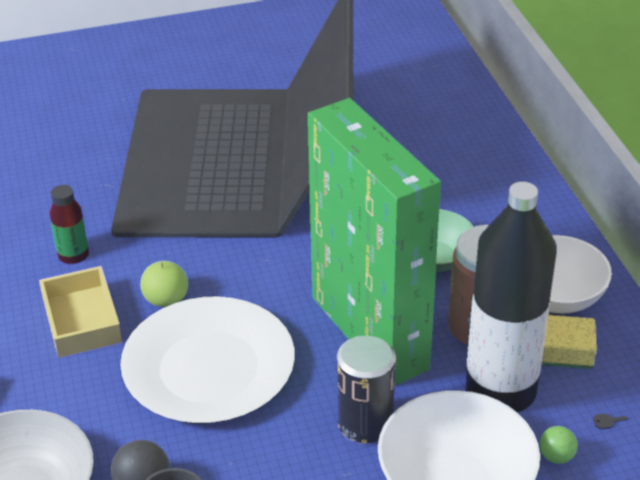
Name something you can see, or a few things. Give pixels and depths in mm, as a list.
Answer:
- sponge (569, 342): 1588 mm
- bottle (511, 302): 1426 mm

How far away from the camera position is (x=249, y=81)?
2099mm

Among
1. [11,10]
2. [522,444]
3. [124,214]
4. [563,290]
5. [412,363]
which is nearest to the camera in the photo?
[522,444]

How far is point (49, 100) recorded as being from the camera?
2.066 meters

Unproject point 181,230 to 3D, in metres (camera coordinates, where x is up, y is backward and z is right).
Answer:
(0.013, -1.798, -0.194)

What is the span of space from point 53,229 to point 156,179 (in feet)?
0.680

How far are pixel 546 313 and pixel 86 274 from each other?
24.38 inches

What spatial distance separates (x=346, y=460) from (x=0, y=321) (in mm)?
509

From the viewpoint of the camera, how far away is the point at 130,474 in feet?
4.651

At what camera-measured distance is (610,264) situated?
174.9 cm

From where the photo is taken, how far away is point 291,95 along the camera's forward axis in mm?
2014

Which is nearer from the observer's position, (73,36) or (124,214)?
(124,214)

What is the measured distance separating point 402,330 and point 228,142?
54.9 centimetres

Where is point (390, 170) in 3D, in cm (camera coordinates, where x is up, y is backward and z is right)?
(7.7, -142.4, 7.8)

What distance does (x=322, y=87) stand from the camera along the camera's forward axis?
72.67 inches

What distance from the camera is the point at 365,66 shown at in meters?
2.127

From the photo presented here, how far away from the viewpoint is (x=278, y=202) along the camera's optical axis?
72.50 inches

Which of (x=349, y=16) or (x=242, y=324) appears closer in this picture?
(x=242, y=324)
